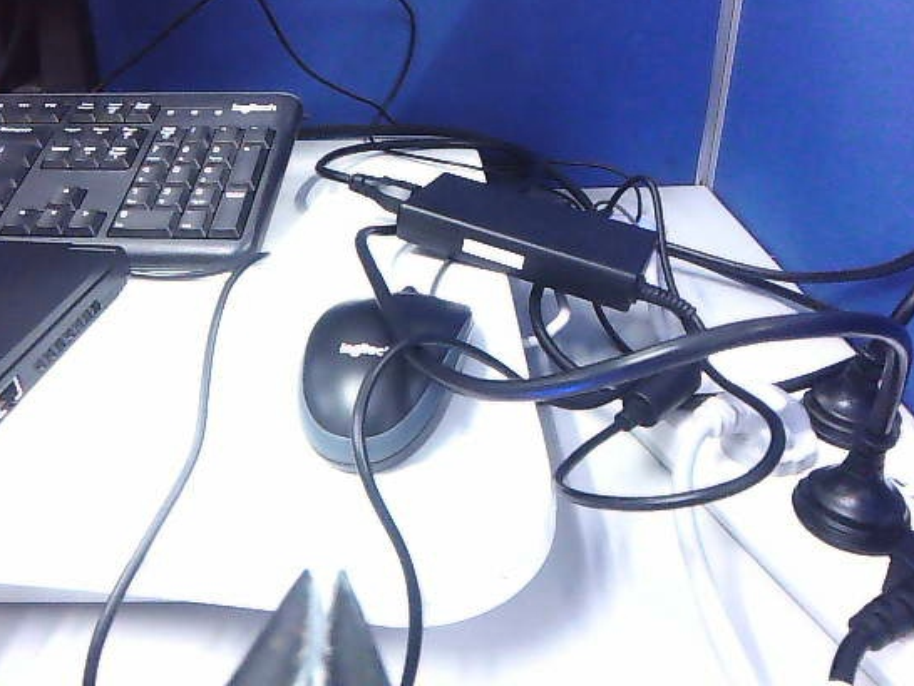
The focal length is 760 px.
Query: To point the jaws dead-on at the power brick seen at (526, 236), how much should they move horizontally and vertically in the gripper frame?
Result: Right 7.1cm; down 10.2cm
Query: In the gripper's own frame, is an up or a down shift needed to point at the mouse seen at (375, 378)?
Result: Down
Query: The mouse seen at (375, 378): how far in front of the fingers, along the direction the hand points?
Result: 13.8cm
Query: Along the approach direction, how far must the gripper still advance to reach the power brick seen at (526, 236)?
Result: 28.3cm
